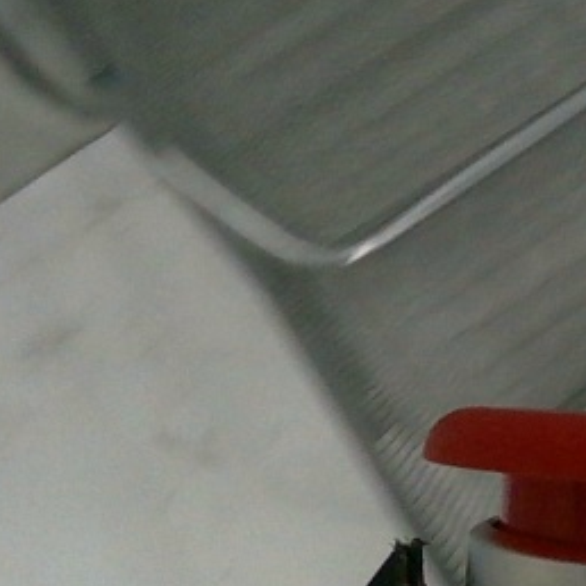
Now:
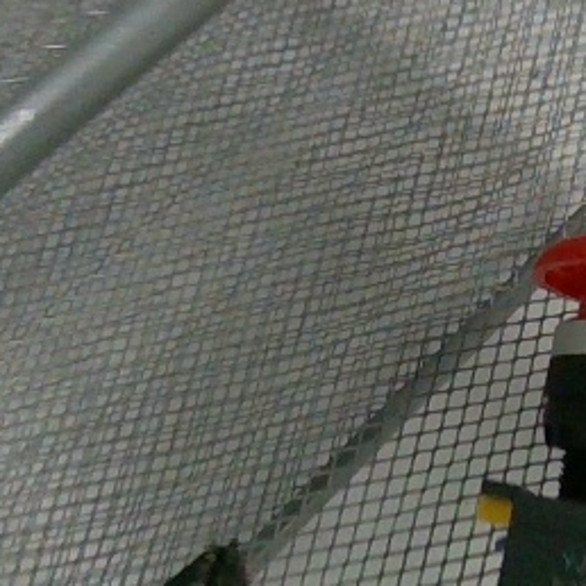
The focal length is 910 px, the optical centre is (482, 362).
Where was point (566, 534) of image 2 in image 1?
moved
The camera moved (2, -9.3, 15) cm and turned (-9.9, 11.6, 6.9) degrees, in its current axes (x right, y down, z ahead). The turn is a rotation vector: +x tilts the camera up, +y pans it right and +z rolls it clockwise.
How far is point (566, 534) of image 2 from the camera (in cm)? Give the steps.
Same point in image 1: it moved, so can't triangulate
Depth by eye ≈ 11.8 cm
